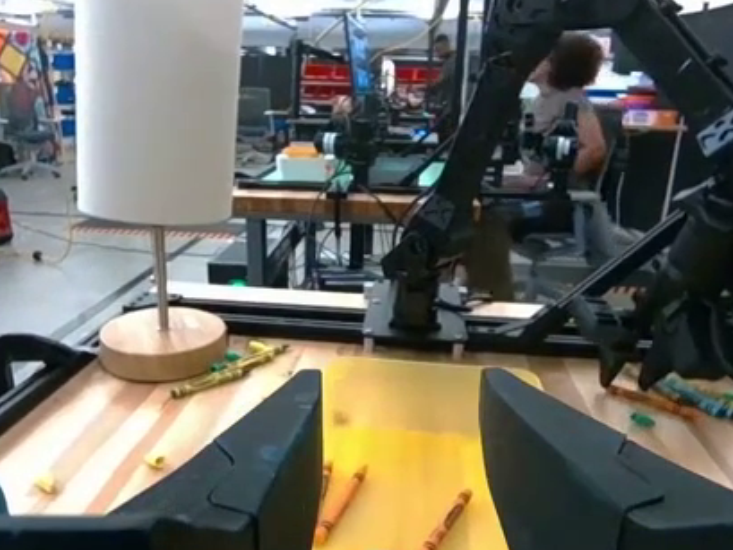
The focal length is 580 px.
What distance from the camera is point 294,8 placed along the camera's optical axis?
16.871 ft

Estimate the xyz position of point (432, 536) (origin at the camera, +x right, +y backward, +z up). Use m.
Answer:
(0.046, -0.400, -0.184)

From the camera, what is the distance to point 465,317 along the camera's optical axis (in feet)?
2.466

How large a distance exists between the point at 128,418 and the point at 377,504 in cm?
26.1

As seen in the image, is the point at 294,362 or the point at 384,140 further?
the point at 384,140

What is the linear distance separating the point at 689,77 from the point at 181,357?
0.548m

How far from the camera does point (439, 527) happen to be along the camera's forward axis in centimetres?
40.8

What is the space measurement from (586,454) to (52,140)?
21.173 feet

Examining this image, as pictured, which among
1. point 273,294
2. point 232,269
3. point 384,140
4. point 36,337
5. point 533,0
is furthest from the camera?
point 232,269

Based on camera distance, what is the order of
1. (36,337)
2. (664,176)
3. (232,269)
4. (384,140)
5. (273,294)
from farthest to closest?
(664,176), (232,269), (384,140), (273,294), (36,337)

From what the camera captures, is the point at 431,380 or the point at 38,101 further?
the point at 38,101

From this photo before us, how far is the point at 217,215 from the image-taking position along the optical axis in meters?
0.594

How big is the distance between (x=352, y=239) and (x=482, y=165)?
231.9 centimetres

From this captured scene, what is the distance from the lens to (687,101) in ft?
1.664

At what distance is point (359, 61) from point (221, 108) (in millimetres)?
2740

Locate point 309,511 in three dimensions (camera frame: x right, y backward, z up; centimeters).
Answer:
(-0.9, -8.5, -3.5)

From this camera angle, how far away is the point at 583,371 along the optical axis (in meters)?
0.666

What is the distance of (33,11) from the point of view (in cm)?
521.4

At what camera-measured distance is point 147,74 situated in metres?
0.510

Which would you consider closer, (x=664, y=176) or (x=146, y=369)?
(x=146, y=369)

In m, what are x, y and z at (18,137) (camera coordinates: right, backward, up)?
(-3.275, -5.400, 1.296)

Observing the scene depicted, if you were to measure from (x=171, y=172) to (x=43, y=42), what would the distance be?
5.946m

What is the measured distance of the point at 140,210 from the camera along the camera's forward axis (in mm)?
544
